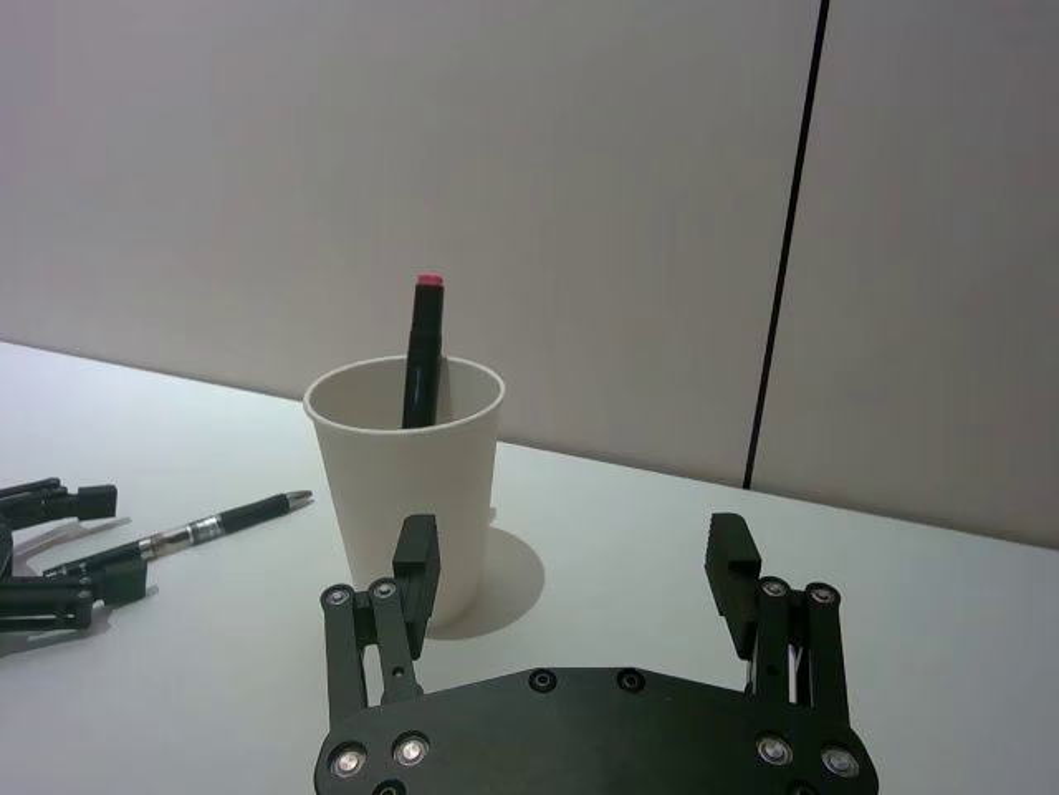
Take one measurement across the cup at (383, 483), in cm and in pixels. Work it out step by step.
True span ≈ 7.0 cm
Opposite edges: (327, 477), (488, 496)
Apparent span = √((488 - 327)² + (496 - 477)²) = 162 px
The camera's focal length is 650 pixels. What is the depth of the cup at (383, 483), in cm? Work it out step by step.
Depth = focal length × true span / apparent span = 650 × 7.0 / 162 = 28.1 cm
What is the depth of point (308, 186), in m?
0.473
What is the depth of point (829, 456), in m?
0.408
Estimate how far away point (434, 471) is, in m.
0.262
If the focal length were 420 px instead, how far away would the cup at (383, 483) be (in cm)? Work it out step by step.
Depth = focal length × true span / apparent span = 420 × 7.0 / 162 = 18.1 cm
